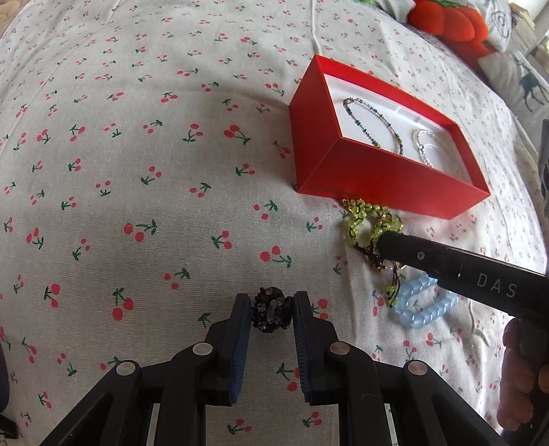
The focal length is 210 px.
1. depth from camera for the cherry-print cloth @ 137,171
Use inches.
5.5 in
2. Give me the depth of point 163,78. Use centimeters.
17.2 cm
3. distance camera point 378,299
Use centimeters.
15.9 cm
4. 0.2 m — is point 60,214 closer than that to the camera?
Yes
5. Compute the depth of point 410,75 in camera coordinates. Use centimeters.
31.2 cm
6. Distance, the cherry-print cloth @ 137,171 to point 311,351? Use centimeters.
14.0 cm
